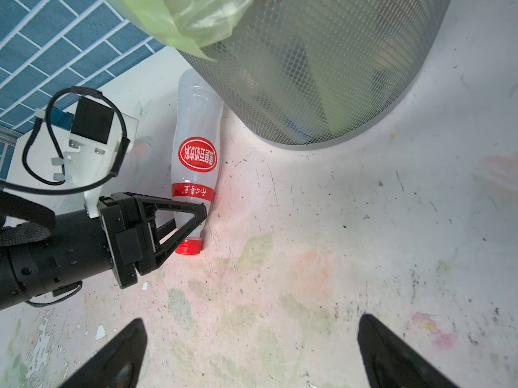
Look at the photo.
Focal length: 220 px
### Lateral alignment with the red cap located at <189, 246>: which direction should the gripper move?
Left

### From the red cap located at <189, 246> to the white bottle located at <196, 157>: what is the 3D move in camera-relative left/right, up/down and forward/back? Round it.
1 cm to the right, 9 cm up, 0 cm back

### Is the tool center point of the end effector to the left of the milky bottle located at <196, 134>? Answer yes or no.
No

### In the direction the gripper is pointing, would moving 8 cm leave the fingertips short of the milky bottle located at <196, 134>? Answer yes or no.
Yes

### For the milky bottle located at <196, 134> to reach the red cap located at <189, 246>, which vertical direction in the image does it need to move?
Down

